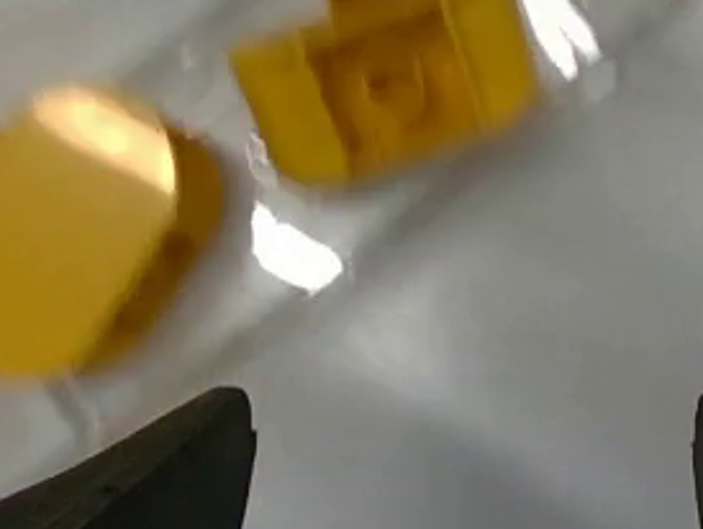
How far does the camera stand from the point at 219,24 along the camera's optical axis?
0.239m

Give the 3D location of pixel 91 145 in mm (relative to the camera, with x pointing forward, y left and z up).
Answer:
(206, 50, 23)

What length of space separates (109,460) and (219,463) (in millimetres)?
24

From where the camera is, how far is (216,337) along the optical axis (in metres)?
0.235

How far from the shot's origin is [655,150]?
22.4 cm

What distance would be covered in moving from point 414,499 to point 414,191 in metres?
0.070

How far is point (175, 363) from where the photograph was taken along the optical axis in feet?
0.775

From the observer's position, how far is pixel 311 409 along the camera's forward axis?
231 mm

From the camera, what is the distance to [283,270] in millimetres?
234

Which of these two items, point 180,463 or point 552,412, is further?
point 552,412

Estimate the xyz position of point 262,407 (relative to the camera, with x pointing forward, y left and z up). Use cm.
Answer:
(23.3, 1.9, -3.2)

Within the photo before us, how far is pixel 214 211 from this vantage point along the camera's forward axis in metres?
0.232

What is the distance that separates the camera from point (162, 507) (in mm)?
117

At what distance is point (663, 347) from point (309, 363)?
0.264ft

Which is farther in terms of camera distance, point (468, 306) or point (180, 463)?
point (468, 306)

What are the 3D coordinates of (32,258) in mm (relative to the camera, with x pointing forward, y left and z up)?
(205, 60, 1)

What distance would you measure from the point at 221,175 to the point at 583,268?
0.085 meters

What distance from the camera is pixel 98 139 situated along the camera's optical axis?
0.675 feet

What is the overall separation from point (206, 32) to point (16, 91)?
4.5cm
